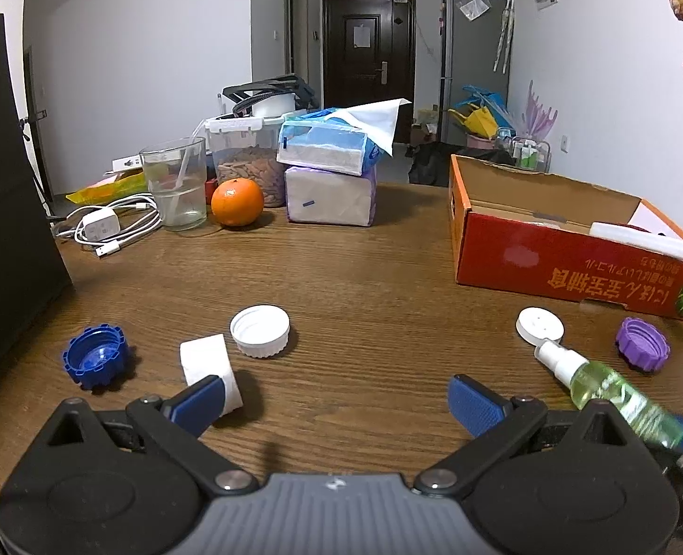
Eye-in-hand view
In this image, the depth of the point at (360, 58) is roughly 398.1 cm.
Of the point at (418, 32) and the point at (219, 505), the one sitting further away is the point at (418, 32).
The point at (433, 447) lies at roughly 17.6 cm from the camera.
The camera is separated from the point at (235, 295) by 29.9 cm.
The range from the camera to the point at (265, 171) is 44.2 cm.
